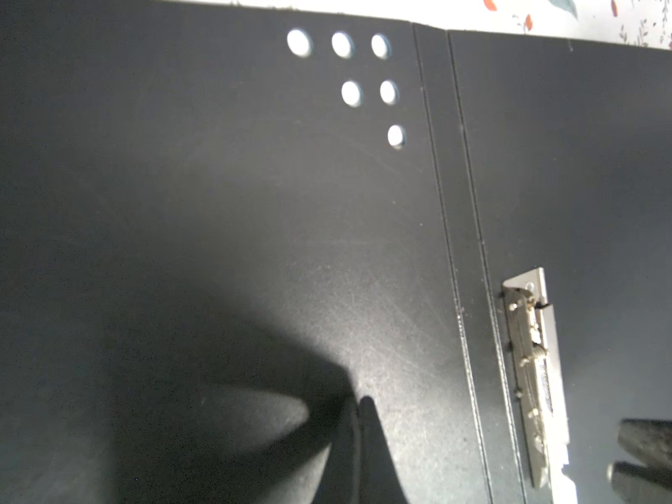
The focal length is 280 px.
Between pixel (217,111) and pixel (591,243), how far is it? Answer in m. Just the number. 0.19
Quick one: depth of pixel (28,158)? Answer in m. Just the number. 0.07
As seen in the photo, which lies farther from the camera: pixel (591,243) or pixel (332,426)? pixel (591,243)
